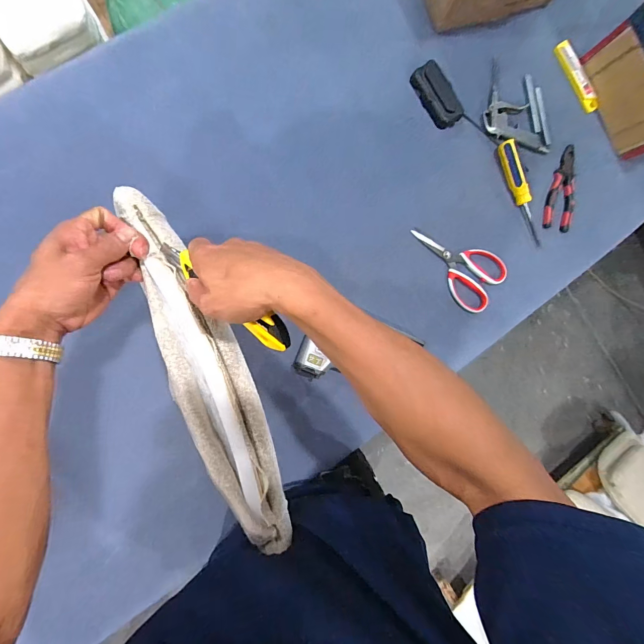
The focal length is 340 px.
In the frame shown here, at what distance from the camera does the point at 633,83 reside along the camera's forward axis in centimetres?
58.4

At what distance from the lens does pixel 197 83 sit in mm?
532

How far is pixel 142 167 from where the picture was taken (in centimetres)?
52.7

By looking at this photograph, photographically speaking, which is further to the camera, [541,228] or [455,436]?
[541,228]

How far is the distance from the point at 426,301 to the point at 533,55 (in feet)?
1.61

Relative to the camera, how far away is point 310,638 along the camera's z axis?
0.22m

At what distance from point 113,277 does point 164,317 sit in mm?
60

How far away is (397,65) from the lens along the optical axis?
0.60 meters

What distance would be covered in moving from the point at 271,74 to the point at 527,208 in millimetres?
502

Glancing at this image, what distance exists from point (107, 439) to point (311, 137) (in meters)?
0.58

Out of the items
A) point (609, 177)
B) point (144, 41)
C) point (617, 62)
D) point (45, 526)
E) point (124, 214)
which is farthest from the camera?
point (609, 177)

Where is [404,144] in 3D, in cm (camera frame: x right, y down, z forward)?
(14.7, -31.5, 60.5)

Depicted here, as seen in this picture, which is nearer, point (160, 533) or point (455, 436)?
point (455, 436)

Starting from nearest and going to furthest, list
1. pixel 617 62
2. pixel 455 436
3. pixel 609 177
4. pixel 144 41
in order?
pixel 455 436 < pixel 144 41 < pixel 617 62 < pixel 609 177

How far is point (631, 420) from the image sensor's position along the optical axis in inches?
57.49

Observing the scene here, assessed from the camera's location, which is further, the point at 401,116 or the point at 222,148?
the point at 401,116

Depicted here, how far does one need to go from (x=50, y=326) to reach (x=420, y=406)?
319mm

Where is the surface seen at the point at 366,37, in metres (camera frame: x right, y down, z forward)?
(0.078, -0.495, 0.593)

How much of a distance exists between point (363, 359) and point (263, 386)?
36.0cm

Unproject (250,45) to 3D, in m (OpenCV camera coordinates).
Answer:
(-0.117, -0.455, 0.560)

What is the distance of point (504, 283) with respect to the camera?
0.62 meters

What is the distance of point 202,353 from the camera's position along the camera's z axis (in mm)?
357

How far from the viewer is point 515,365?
1437mm
